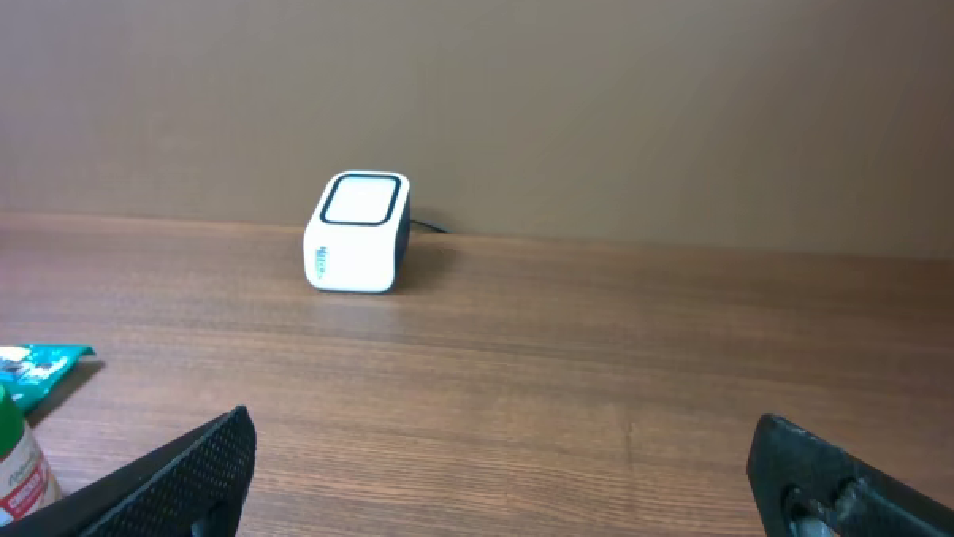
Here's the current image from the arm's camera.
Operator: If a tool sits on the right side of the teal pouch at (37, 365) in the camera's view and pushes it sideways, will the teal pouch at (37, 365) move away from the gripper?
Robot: yes
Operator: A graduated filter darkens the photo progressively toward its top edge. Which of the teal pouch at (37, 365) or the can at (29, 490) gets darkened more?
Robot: the teal pouch
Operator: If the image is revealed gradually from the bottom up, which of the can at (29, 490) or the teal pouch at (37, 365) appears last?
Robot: the teal pouch
